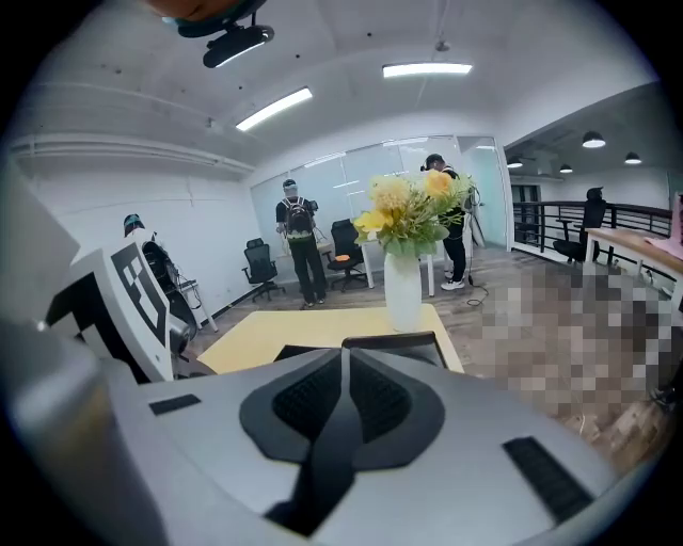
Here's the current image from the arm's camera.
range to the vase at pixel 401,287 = 254 millimetres.
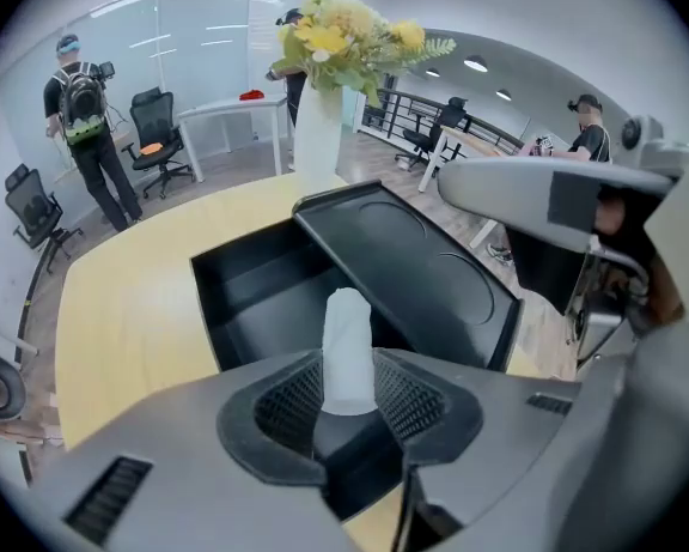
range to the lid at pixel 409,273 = 147 millimetres.
